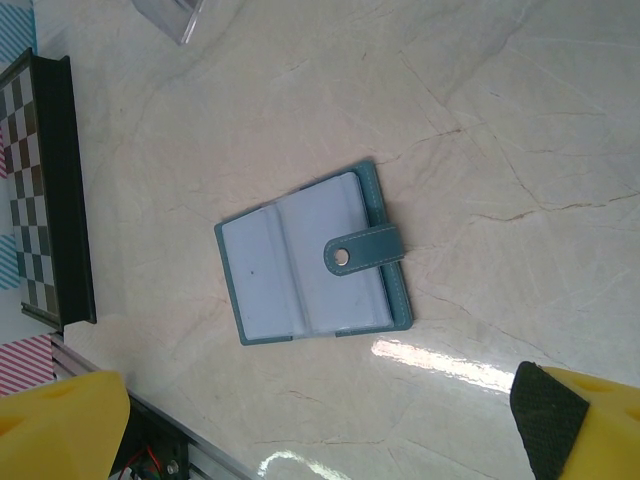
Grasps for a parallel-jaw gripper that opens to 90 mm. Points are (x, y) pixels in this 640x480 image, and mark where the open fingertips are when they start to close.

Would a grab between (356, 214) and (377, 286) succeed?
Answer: Yes

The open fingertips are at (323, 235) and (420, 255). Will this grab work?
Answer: Yes

